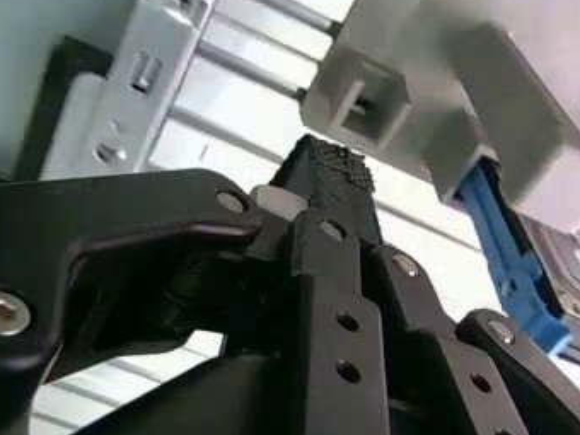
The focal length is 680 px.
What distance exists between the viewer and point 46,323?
0.238 ft

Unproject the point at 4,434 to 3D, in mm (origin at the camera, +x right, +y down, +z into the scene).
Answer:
(-30, 23, 70)

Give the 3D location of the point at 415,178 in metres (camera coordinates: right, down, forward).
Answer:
(0.072, -0.023, 0.392)

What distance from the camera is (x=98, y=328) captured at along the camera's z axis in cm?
9.8

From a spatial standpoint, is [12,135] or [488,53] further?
[488,53]

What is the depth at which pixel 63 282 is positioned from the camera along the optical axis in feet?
0.260

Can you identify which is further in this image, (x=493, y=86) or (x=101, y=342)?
(x=493, y=86)

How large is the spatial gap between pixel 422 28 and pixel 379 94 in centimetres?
3.9

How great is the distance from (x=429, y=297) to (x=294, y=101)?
261 mm

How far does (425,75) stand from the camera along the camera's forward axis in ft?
1.158

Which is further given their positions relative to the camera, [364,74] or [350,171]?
[364,74]

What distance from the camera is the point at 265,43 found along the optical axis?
352mm

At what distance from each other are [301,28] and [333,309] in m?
0.276

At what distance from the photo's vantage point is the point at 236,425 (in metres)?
0.078

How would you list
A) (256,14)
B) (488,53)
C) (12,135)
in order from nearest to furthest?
(12,135)
(488,53)
(256,14)

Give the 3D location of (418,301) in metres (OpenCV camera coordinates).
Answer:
(0.022, 0.014, 0.117)

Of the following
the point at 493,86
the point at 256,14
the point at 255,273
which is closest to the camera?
the point at 255,273

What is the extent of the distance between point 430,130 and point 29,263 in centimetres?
31.4

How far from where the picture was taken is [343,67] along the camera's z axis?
340 millimetres

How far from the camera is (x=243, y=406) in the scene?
8.1 centimetres

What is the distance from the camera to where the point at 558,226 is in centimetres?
23.4

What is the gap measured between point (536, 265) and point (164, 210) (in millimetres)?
198

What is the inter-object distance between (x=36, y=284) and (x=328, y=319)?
0.037 metres
